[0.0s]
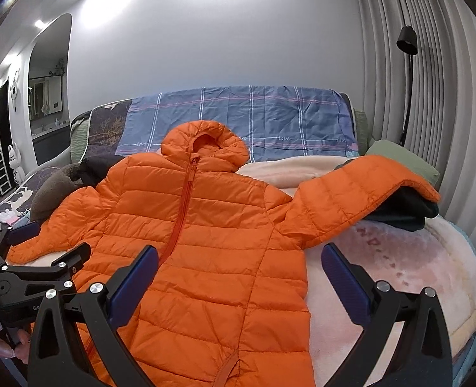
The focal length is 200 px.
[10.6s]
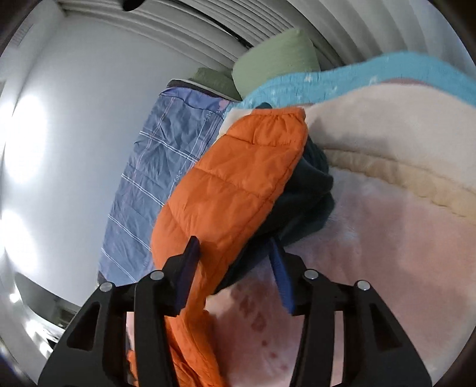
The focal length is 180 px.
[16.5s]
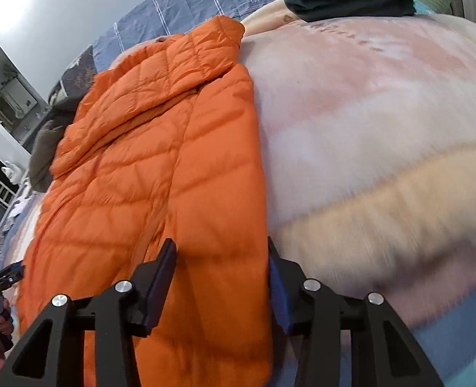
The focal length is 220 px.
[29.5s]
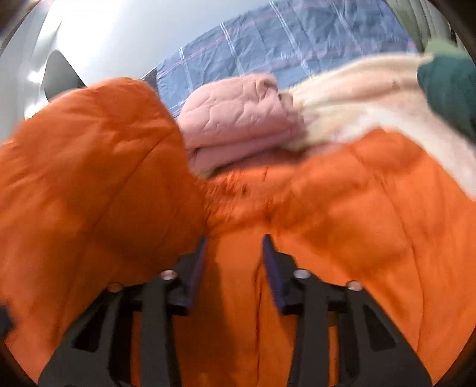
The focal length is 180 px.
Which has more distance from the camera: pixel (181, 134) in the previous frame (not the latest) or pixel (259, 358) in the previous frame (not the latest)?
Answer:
Pixel (181, 134) in the previous frame (not the latest).
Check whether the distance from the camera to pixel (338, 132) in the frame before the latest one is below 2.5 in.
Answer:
No.
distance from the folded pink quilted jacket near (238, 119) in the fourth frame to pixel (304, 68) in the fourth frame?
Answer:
25.9 in.
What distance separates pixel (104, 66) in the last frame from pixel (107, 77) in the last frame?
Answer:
5.4 in.
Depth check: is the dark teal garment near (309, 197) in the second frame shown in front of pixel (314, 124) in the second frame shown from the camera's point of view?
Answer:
Yes.
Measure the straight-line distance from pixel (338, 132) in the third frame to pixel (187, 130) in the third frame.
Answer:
4.9 in.
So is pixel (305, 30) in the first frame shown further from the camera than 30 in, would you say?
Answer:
Yes.
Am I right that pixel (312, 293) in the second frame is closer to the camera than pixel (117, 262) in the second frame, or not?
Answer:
Yes.
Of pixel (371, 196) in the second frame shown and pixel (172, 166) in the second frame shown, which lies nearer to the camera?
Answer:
Pixel (371, 196) in the second frame shown.
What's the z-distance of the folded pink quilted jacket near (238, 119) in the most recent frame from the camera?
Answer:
9.5 in.
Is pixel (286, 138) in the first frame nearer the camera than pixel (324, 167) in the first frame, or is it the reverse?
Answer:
Pixel (324, 167) in the first frame.
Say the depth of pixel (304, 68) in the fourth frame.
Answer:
24.6 in.
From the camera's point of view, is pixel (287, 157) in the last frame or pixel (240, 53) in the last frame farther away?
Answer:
Pixel (240, 53) in the last frame.
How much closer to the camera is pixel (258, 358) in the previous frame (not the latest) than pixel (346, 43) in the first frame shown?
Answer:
37.2 in.
